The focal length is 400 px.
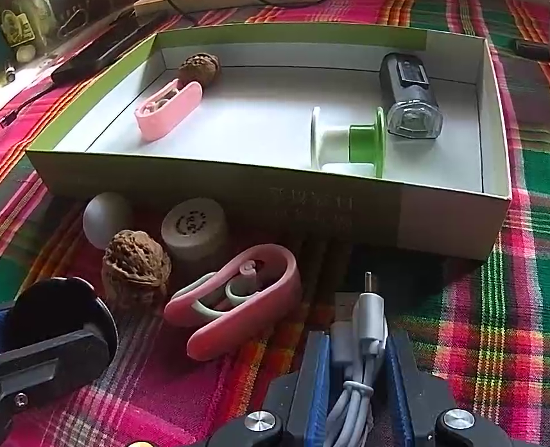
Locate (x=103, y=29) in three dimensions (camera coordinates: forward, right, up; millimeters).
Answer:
(497, -267, 283)

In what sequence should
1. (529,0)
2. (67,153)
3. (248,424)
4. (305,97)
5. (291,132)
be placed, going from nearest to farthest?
(248,424), (67,153), (291,132), (305,97), (529,0)

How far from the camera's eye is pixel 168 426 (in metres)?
0.118

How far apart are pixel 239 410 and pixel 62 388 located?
0.197 feet

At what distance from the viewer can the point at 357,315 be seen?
118 millimetres

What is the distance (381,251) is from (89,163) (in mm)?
141

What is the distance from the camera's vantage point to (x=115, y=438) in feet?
0.385

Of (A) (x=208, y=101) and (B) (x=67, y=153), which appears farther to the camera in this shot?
(A) (x=208, y=101)

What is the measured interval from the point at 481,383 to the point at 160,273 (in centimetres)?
11.8

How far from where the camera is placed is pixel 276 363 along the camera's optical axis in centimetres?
12.8

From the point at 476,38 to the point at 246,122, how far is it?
0.147 metres

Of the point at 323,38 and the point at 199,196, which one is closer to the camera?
the point at 199,196

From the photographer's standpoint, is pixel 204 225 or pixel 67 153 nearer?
pixel 204 225

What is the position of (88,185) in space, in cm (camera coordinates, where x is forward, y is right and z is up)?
(19.1, -9.9, 2.1)

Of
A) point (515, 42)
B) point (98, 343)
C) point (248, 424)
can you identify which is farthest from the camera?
point (515, 42)

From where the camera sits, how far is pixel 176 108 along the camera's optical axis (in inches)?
9.07

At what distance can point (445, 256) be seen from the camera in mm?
143

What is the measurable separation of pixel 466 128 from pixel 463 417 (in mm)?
167

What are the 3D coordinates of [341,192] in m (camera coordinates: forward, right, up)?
(0.136, 0.023, 0.011)

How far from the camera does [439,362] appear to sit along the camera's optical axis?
4.57 inches

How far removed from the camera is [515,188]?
16.1cm

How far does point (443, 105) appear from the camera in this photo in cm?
20.8

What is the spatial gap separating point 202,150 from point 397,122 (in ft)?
0.342
